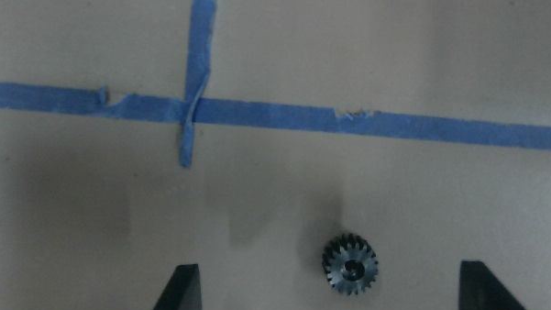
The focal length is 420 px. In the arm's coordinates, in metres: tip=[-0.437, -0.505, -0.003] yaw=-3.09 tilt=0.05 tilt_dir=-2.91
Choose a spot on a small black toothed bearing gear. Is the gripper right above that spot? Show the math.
Small black toothed bearing gear: pixel (350, 265)
Where the gripper would land: (325, 267)
Error right in the picture ≈ 0.010 m
Error up in the picture ≈ -0.001 m
Picture right, in the arm's axes = (cos(yaw), sin(yaw)) = (cos(-3.09), sin(-3.09)) = (-0.999, -0.052)
Picture up, in the arm's axes = (-sin(yaw), cos(yaw)) = (0.052, -0.999)
Move = error right × picture right + error up × picture up = 0.010 × (-0.999, -0.052) + (-0.001) × (0.052, -0.999) = (-0.010, 0.000) m
Goal = tip + move = (-0.437, -0.505) + (-0.010, 0.000) = (-0.447, -0.505) m
Length of the move = √((-0.010)² + 0.000²) = 0.010 m
Lined up (within 0.02 m)? 0.010 < 0.02, so yes
